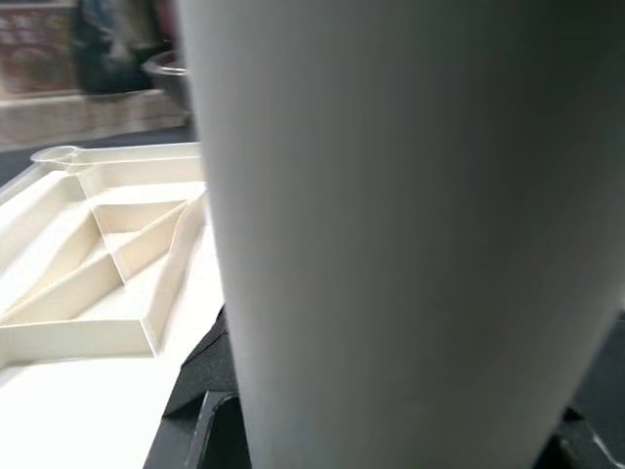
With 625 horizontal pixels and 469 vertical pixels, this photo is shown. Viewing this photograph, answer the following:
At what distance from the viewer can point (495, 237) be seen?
4.9 cm

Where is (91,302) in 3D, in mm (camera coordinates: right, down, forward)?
(-142, 48, 251)

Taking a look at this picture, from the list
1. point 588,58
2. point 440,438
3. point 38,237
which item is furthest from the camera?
point 38,237

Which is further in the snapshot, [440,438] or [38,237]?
[38,237]

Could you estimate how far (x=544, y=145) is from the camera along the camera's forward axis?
47 mm

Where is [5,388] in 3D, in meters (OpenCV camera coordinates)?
(-0.162, 0.085, 0.208)

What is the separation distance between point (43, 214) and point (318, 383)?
36.6cm

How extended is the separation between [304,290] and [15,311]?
0.245m

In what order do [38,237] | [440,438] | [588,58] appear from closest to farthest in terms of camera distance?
[588,58] → [440,438] → [38,237]

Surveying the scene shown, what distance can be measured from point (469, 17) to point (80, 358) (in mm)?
250

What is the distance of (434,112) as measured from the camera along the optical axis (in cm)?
4.6

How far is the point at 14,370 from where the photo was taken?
0.216m

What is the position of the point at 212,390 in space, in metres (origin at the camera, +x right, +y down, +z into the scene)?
(-0.017, 0.027, 0.066)

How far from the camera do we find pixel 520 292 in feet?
0.167

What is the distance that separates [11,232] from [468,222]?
37.3 cm

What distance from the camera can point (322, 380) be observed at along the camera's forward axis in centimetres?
6.1

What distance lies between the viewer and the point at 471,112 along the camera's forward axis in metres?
0.046

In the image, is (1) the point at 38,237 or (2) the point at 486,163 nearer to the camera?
(2) the point at 486,163

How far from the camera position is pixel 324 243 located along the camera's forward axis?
0.053 meters

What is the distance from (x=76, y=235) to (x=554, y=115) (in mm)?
336

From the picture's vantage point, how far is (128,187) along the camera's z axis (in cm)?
37.7
